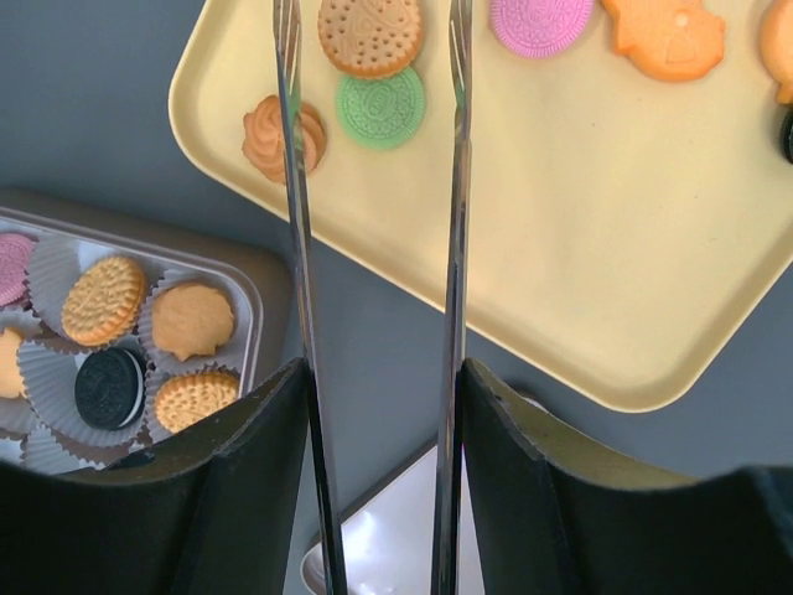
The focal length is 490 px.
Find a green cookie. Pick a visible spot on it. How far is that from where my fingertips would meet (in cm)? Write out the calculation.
Where the fingertips would meet: pixel (384, 367), depth ~ 14.9 cm
Green cookie: pixel (381, 108), depth ~ 23.6 cm
Forward = object depth - fingertip depth = 23.6 - 14.9 = 8.7 cm
Right of the fingertips ~ -0.4 cm
Down from the fingertips ~ -11.4 cm
Straight-line distance = sqrt(forward**2 + right**2 + down**2) = sqrt(8.7**2 + (-0.4)**2 + (-11.4)**2) = 14.3 cm
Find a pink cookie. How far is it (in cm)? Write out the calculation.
Position in the image: (540, 22)
Opposite edges: (492, 29), (584, 29)
Size in pixels = 584 - 492 = 92 px
Actual size ~ 4.1 cm
Depth = focal length * actual size / size in pixels = 490 * 4.1 / 92 = 21.8 cm
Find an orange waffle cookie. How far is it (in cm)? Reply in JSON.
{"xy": [369, 34], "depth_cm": 22.1}
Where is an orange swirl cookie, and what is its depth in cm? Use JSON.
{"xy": [264, 139], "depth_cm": 23.7}
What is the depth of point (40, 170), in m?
0.26
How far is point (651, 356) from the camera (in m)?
0.27
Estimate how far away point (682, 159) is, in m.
0.24
